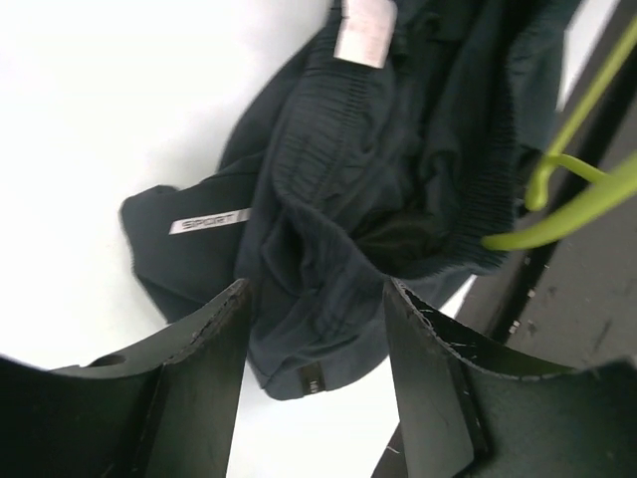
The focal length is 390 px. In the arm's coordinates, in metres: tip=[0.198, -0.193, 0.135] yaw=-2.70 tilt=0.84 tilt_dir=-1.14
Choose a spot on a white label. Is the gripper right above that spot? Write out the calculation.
White label: at (368, 24)
Where the gripper would land: (318, 260)
Gap right in the image ≈ 0.028 m
Gap up in the image ≈ 0.132 m
Image right, in the arm's axes = (cos(yaw), sin(yaw)) = (cos(-2.70), sin(-2.70)) = (-0.904, -0.427)
Image up, in the arm's axes = (-sin(yaw), cos(yaw)) = (0.427, -0.904)
Move = gap right × image right + gap up × image up = 0.028 × (-0.904, -0.427) + 0.132 × (0.427, -0.904) = (0.031, -0.131) m
New position = tip + move = (0.198, -0.193) + (0.031, -0.131) = (0.229, -0.324) m
Length of the move = √(0.031² + (-0.131)²) = 0.135 m
Lined up (within 0.02 m)? 0.135 ≥ 0.02, so no
